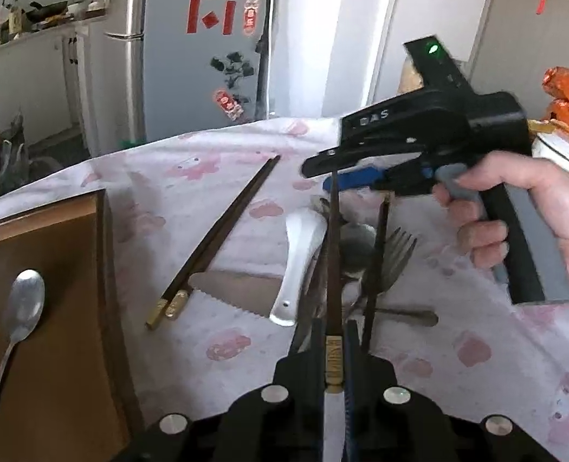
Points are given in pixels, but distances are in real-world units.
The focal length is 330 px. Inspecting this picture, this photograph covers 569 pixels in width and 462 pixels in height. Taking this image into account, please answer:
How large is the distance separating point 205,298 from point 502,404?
0.726ft

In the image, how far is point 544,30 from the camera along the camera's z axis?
856 millimetres

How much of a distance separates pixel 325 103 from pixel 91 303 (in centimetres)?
80.8

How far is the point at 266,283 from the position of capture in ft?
0.796

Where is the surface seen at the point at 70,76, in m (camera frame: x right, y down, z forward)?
(-1.305, -0.907, 1.517)

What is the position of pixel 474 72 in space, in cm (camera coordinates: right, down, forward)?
(83.2, -73.9, 121.1)

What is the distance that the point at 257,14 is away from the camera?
0.803m

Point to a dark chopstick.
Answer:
[333,265]

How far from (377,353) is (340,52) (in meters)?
0.811

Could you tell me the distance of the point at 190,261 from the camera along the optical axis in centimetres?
24.9

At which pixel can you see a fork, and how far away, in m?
(393, 260), 0.271 m

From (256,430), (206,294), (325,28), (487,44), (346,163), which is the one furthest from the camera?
(487,44)

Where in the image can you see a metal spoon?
(25, 305)

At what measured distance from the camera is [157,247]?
265 millimetres

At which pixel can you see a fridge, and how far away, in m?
[195, 32], 0.739 m

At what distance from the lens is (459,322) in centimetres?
22.2

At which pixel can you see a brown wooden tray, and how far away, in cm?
[77, 318], 19.3 cm

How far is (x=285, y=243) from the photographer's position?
28.0 centimetres

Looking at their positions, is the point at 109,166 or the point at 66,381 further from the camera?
the point at 109,166

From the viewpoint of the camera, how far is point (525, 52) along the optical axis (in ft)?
3.179

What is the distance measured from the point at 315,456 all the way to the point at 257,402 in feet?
0.063

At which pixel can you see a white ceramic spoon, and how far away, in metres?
[298,265], 0.251 metres

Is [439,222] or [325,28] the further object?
[325,28]
